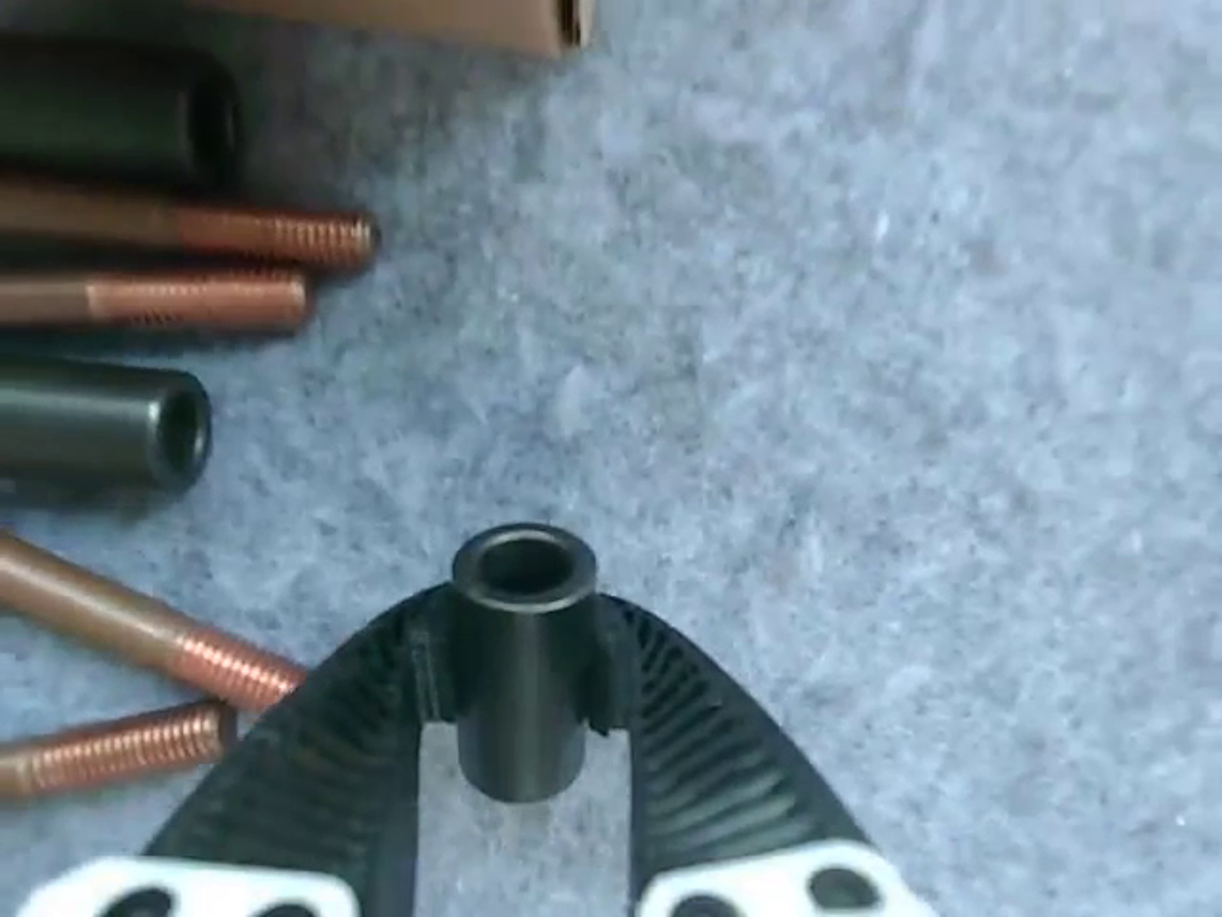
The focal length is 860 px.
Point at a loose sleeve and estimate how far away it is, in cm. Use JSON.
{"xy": [107, 423], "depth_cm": 12.6}
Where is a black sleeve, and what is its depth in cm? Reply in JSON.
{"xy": [522, 671], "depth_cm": 10.7}
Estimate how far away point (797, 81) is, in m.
0.132
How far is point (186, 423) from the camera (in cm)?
13.3
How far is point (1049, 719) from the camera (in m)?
0.139
